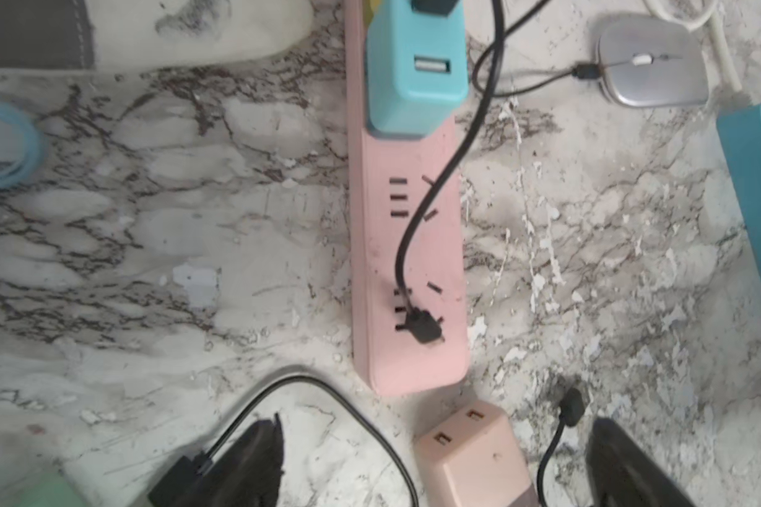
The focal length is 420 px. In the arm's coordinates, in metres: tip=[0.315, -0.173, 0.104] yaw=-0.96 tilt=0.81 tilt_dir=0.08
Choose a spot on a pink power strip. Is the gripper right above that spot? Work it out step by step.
Pink power strip: at (402, 366)
Where the gripper would land: (324, 371)
Gap right in the image ~ 0.022 m
Gap up in the image ~ 0.004 m
Image right, in the arm's axes = (cos(yaw), sin(yaw)) = (cos(-0.96), sin(-0.96)) = (0.574, -0.819)
Image up, in the arm's axes = (-sin(yaw), cos(yaw)) = (0.819, 0.574)
Move = gap right * image right + gap up * image up = 0.022 * (0.574, -0.819) + 0.004 * (0.819, 0.574) = (0.016, -0.016) m
Goal = tip + move = (0.315, -0.173) + (0.016, -0.016) = (0.331, -0.189) m
Length of the move = sqrt(0.016**2 + (-0.016)**2) = 0.023 m
Lined up (within 0.02 m)? 0.023 >= 0.02, so no
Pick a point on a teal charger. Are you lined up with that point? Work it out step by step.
Teal charger: at (418, 74)
Where the gripper would land: (324, 371)
Gap right in the image ~ 0.006 m
Gap up in the image ~ 0.092 m
Image right, in the arm's axes = (cos(yaw), sin(yaw)) = (cos(-0.96), sin(-0.96)) = (0.574, -0.819)
Image up, in the arm's axes = (-sin(yaw), cos(yaw)) = (0.819, 0.574)
Move = gap right * image right + gap up * image up = 0.006 * (0.574, -0.819) + 0.092 * (0.819, 0.574) = (0.079, 0.048) m
Goal = tip + move = (0.315, -0.173) + (0.079, 0.048) = (0.394, -0.125) m
Length of the move = sqrt(0.079**2 + 0.048**2) = 0.092 m
Lined up (within 0.02 m)? 0.092 >= 0.02, so no
